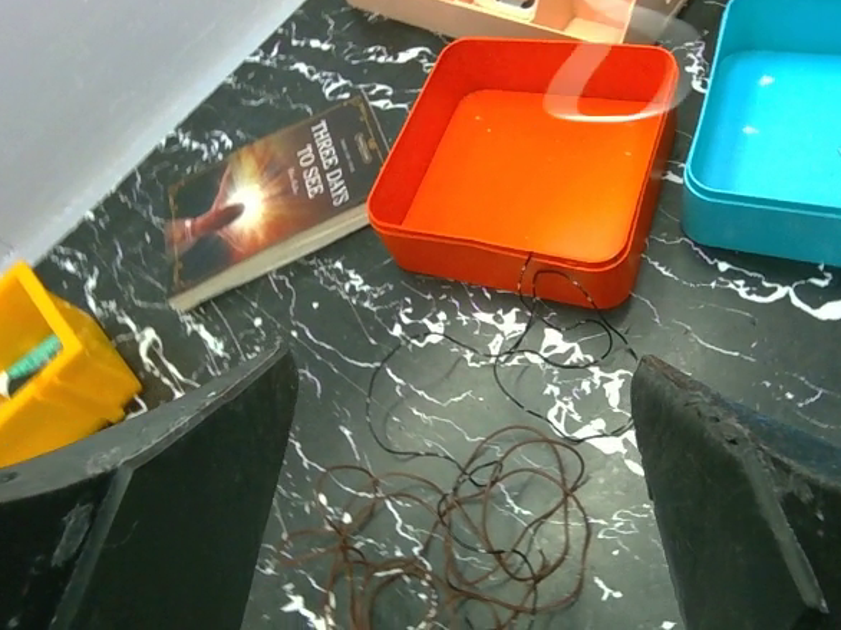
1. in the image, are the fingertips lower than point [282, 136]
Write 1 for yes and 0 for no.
1.
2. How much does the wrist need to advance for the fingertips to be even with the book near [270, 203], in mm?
310 mm.
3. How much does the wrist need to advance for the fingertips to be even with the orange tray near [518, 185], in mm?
286 mm.
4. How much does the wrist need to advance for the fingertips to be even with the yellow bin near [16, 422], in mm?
112 mm.
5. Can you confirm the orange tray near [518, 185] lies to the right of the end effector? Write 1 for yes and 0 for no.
1
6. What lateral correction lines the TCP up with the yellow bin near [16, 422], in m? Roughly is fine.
Left 0.30 m.
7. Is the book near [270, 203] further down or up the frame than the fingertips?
Up.
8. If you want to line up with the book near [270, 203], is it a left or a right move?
Left.
